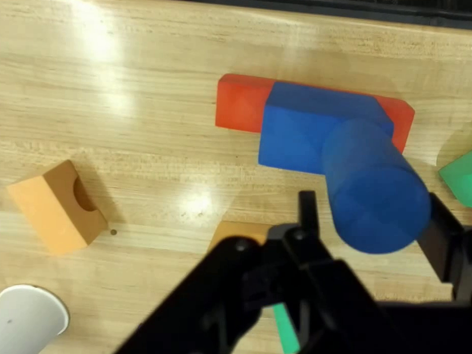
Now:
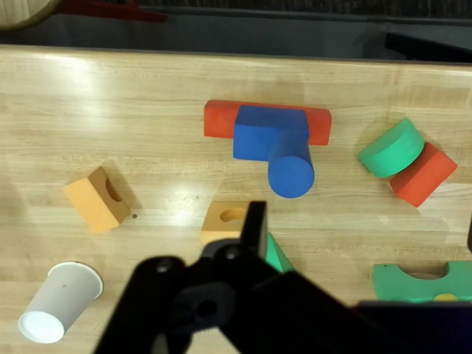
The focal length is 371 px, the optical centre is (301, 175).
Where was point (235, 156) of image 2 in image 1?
[260, 160]
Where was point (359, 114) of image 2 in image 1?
[450, 110]
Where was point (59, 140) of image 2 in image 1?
[12, 119]
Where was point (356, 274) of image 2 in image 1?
hidden
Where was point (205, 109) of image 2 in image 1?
[220, 86]
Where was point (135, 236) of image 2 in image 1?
[113, 258]
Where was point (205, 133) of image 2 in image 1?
[218, 123]
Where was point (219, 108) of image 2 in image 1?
[240, 86]
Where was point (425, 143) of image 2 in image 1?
out of view
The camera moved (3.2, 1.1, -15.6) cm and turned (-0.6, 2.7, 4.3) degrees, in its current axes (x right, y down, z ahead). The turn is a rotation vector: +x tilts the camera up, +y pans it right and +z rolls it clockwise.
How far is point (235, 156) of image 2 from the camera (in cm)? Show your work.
Same point in image 1: (260, 160)
Lens distortion: small
With the camera's turn undone = (260, 160) rotated by (0.6, -2.7, -4.3) degrees = (241, 160)
Shift in x = 241 - 235 = 6 px, too small to triangulate
Estimated depth ≈ 37.2 cm
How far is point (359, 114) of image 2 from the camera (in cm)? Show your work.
Same point in image 1: (450, 110)
Lens distortion: small
With the camera's turn undone = (450, 110) rotated by (0.6, -2.7, -4.3) degrees = (425, 97)
Shift in x = 425 - 359 = 66 px
Pixels from centre = 425 - 301 = 124 px
Depth = (focal length * move right - pixels from centre * move ahead) / shift = (371 * 3.2 - 124 * (-15.6)) / 66 = (1187.2 - (-1934.4)) / 66 = 3121.6 / 66 = 47.3 cm
